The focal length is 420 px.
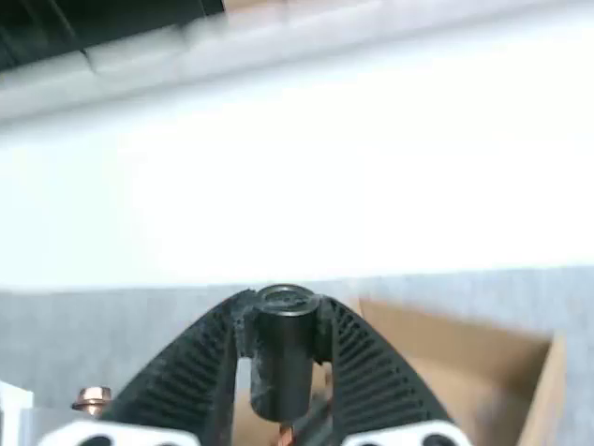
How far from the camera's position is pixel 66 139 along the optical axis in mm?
547

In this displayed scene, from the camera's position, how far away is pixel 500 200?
45.2 cm

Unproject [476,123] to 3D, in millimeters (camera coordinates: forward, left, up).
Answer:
(436, -187, 104)

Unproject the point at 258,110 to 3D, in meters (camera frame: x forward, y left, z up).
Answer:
(0.484, 0.044, 0.129)

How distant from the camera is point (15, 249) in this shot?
2.065 ft

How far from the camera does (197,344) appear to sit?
100 mm

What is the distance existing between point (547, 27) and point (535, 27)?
0.42 inches

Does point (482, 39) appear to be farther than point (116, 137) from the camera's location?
No

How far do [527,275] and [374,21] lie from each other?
0.302m

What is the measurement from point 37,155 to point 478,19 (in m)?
0.550

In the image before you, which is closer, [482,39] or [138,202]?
[482,39]

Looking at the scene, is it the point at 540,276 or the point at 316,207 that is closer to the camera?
the point at 540,276

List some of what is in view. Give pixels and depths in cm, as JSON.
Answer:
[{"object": "black sleeve", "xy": [282, 353], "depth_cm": 11.4}, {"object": "box", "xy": [456, 359], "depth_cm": 32.4}]

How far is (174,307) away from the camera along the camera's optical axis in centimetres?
49.9

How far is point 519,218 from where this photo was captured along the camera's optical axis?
453 mm

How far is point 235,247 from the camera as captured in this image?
0.554 metres

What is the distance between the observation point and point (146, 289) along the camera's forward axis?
56.2 centimetres

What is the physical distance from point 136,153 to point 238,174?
0.436 feet
